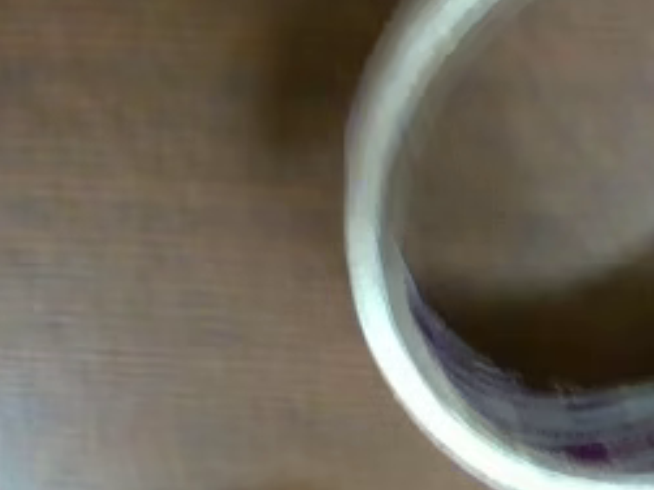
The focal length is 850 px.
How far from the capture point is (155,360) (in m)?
0.148

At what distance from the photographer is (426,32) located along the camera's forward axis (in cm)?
10.6

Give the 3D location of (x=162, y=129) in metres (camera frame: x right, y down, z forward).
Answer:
(-0.025, -0.018, 0.134)

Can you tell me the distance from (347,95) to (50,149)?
48mm

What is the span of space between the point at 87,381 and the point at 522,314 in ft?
0.250

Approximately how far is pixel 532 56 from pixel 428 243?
0.112 feet

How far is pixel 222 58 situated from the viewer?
0.129 metres

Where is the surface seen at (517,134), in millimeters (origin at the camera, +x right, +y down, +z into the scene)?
(30, -17, 132)

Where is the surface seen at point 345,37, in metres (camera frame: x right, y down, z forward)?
(0.003, -0.031, 0.127)

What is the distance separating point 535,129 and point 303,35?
39mm

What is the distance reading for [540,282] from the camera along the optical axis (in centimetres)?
14.0

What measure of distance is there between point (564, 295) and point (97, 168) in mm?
79

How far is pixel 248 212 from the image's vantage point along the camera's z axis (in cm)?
13.8

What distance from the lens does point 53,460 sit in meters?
0.156

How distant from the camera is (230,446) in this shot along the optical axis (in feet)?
0.504

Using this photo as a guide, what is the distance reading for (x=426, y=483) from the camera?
15.5 centimetres

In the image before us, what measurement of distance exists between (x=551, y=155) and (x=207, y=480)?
8.4 cm

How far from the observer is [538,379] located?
0.146 metres
